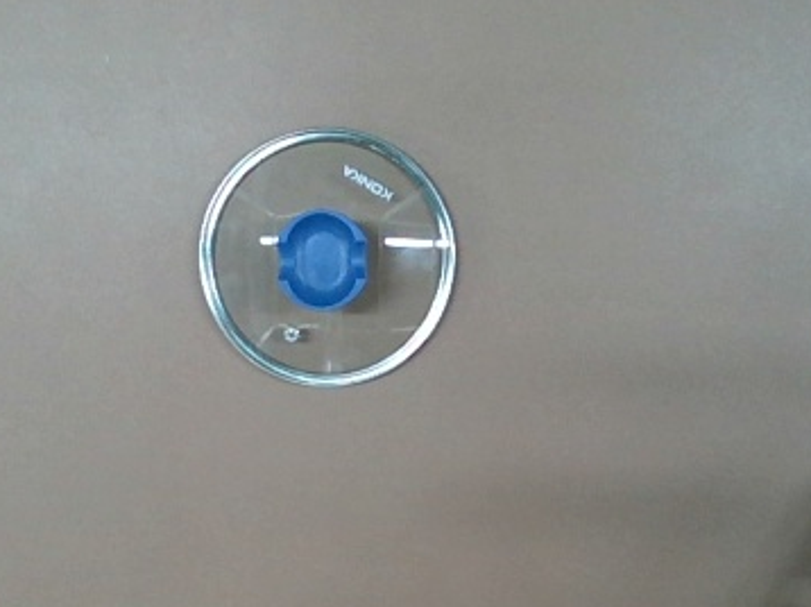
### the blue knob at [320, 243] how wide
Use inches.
~2.1 in

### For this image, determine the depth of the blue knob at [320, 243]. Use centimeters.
~53.9 cm

